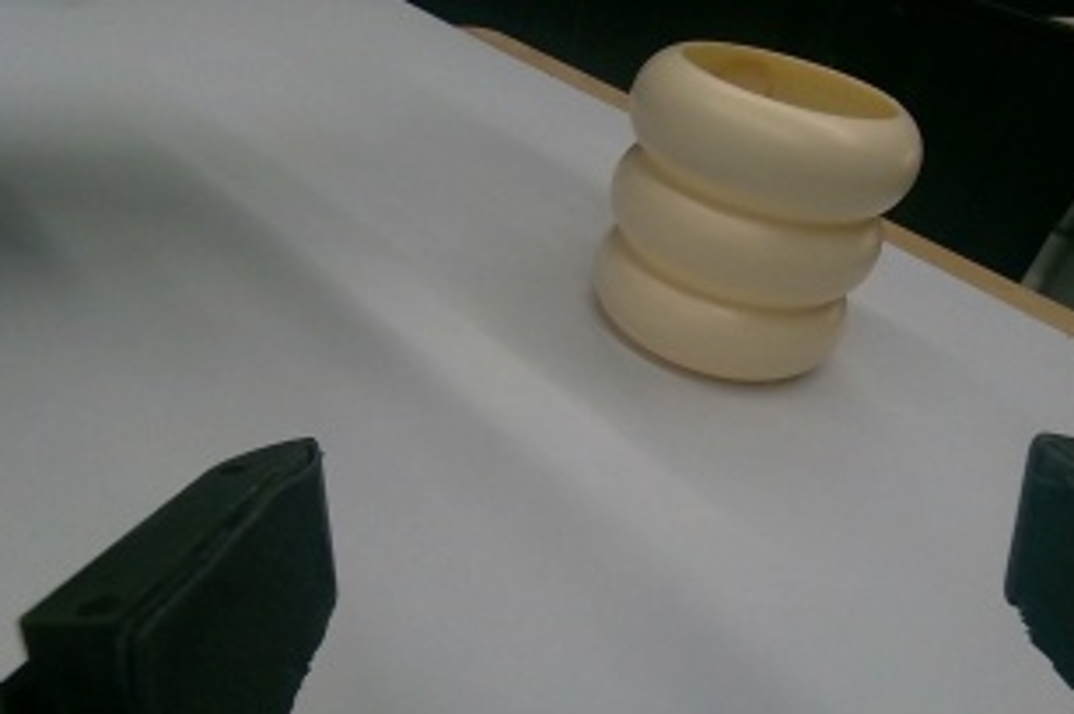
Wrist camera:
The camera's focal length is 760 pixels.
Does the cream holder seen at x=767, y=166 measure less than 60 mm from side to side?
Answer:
no
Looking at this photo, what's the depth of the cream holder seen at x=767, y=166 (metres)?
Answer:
0.233 m
